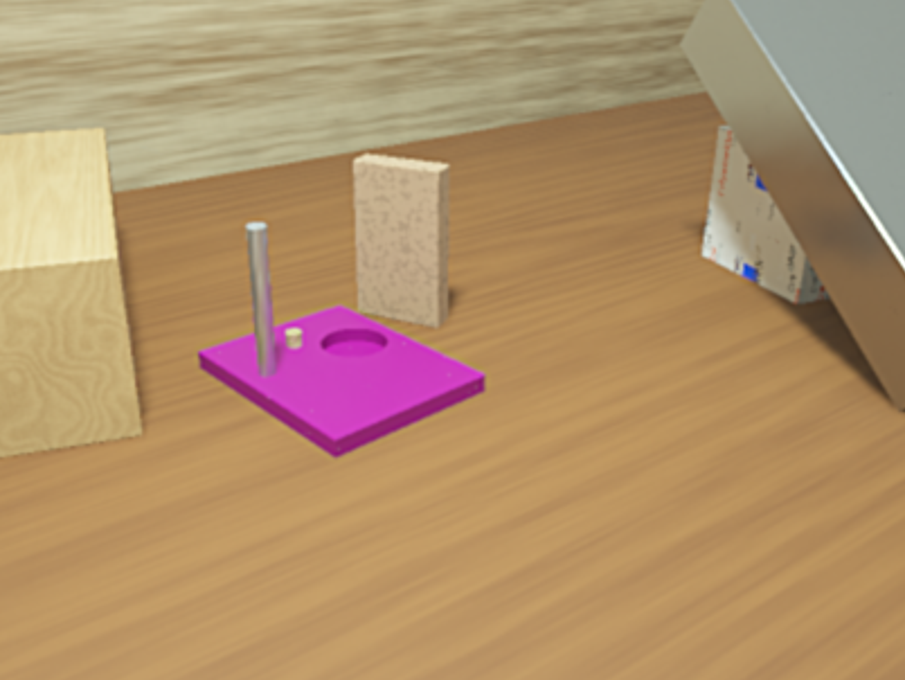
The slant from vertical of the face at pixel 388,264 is 0°.
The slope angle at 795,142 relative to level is 90°.
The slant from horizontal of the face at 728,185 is 90°.
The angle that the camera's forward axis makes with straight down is 65°.
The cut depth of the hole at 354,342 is 0.7 cm.
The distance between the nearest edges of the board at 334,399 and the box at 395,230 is 1.2 cm.
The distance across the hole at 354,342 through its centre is 3.1 cm.
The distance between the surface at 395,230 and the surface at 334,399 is 10.6 cm.
